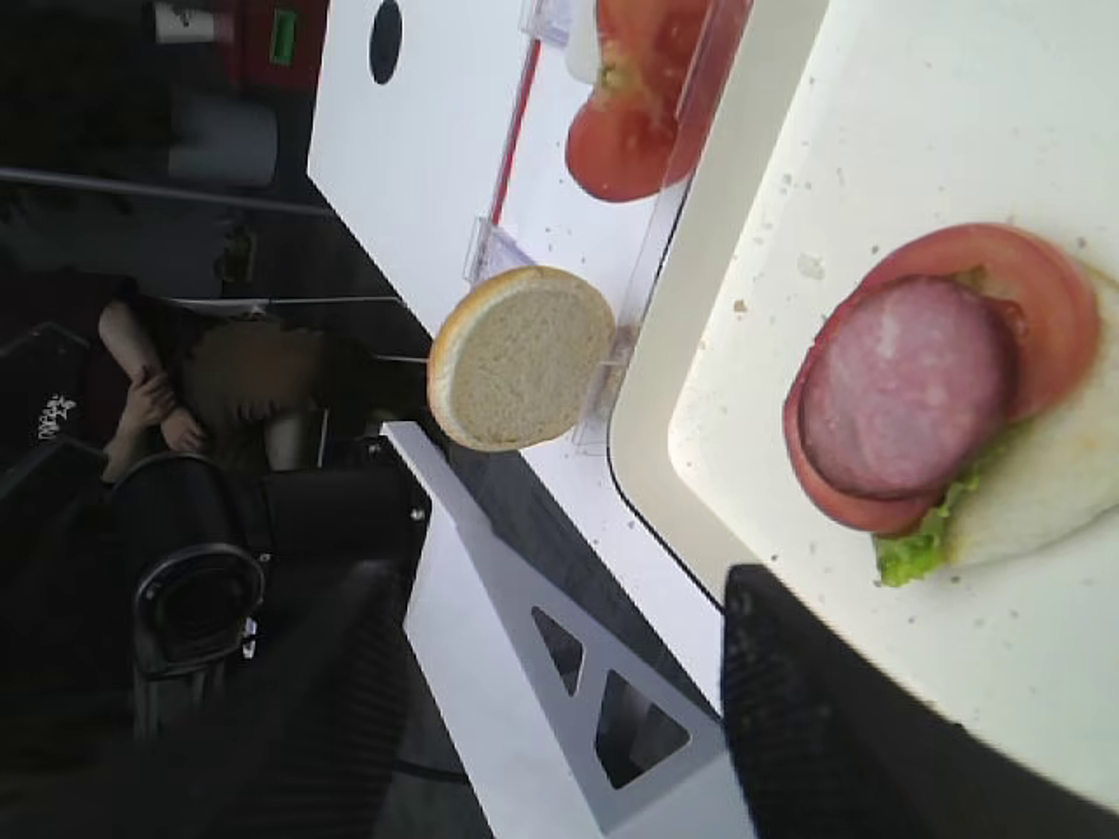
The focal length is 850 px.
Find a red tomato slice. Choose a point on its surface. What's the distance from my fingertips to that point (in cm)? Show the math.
Where the fingertips would meet: at (563, 629), depth ≈ 11.9 cm
Red tomato slice: at (1035, 284), depth ≈ 20.1 cm
Ahead = object depth - fingertip depth = 20.1 - 11.9 = 8.2 cm
Right of the fingertips ≈ 11.0 cm
Down from the fingertips ≈ -5.8 cm
Total distance = sqrt(ahead^2 + right^2 + down^2) = sqrt(8.2^2 + 11.0^2 + (-5.8)^2) = 14.9 cm
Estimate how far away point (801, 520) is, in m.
0.29
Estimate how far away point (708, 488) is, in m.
0.33
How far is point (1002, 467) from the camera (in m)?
0.22
